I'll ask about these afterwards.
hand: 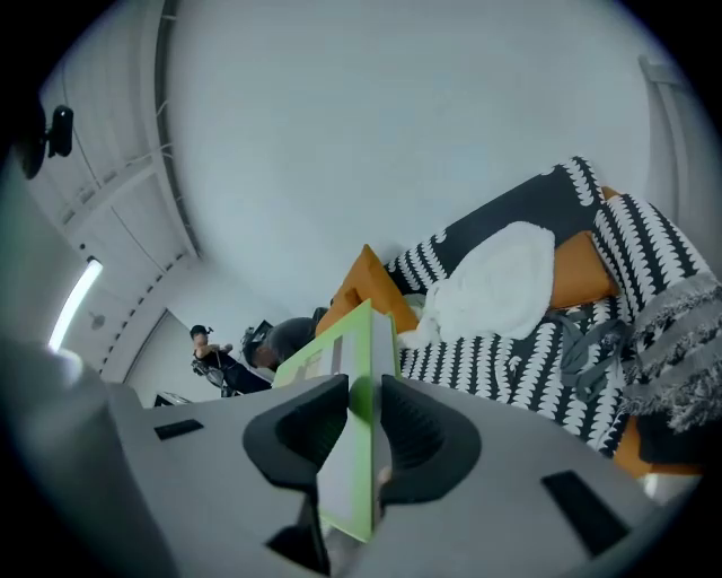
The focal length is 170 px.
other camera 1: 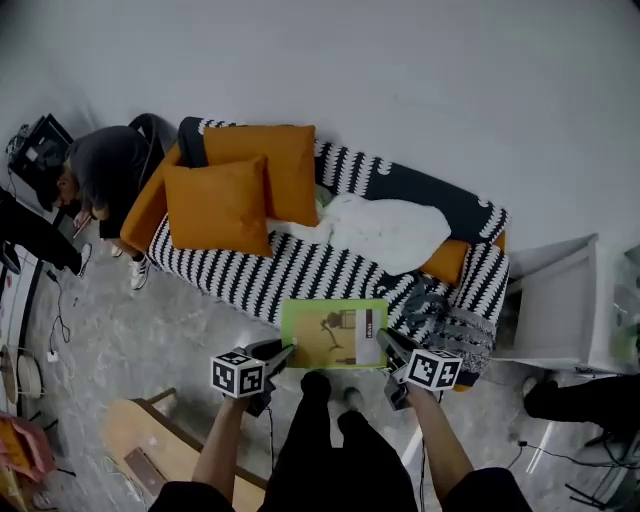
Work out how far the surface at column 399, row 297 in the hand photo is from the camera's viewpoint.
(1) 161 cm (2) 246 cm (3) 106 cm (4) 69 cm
(4) 69 cm
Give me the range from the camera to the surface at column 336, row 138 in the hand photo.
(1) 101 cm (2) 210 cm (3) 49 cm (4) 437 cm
(3) 49 cm
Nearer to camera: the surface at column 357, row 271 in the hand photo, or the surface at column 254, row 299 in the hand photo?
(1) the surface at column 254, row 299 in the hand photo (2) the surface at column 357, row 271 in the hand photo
(2) the surface at column 357, row 271 in the hand photo
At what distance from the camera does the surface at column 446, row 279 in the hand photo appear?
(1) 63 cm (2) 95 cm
(1) 63 cm
